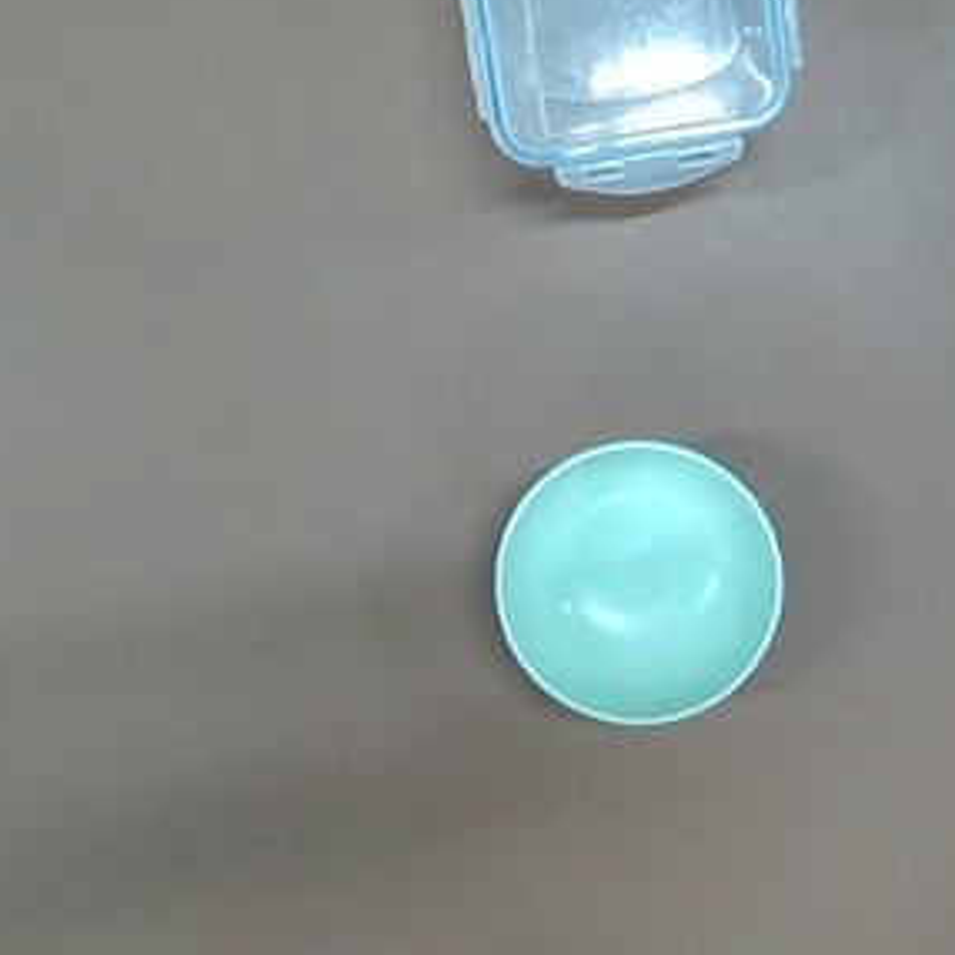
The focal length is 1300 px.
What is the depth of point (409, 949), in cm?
68.2
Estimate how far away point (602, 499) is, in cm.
63.0
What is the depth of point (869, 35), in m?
0.60
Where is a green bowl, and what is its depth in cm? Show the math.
Position in the image: (642, 582)
Edge pixels: (495, 584), (783, 584)
Size in pixels = 783 - 495 = 288 px
Real size: about 13.7 cm
Depth = focal length * real size / size in pixels = 1300 * 13.7 / 288 = 61.8 cm
